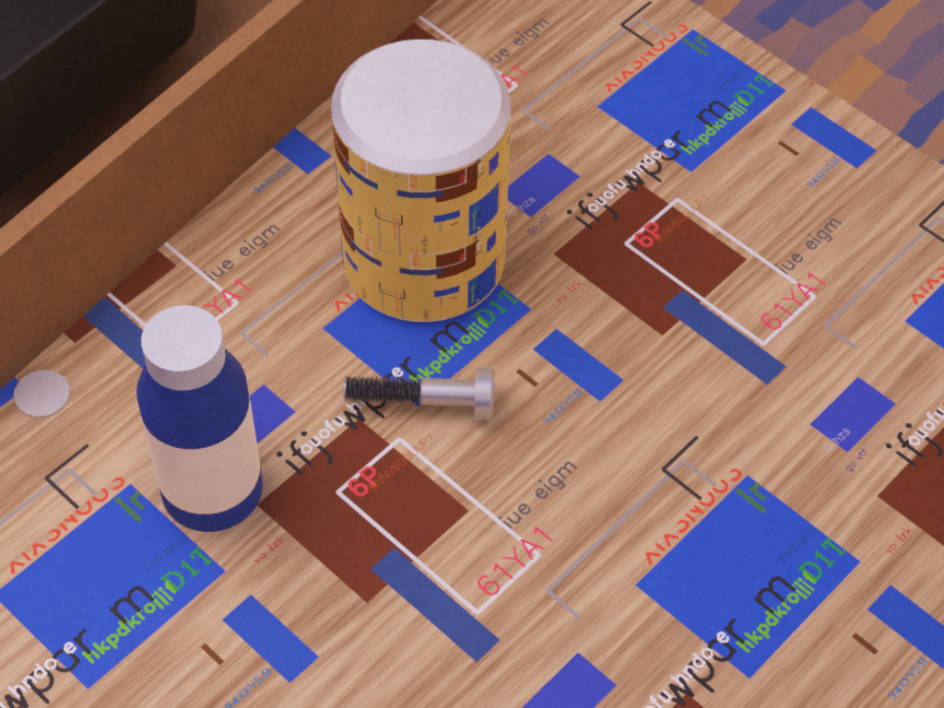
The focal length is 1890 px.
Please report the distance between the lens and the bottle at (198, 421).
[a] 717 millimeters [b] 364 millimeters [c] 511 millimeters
[a]
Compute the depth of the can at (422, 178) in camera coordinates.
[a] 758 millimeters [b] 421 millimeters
[a]
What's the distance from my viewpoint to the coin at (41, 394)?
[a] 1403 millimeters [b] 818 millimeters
[b]
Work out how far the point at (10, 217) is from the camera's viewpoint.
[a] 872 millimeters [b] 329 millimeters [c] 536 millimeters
[a]
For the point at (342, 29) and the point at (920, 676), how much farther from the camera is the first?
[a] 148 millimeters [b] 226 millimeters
[a]
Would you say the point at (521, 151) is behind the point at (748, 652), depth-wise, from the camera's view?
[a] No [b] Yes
[b]
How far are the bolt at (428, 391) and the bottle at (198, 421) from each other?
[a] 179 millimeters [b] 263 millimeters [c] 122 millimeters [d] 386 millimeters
[c]
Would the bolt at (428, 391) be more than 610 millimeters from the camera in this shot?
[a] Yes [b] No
[a]
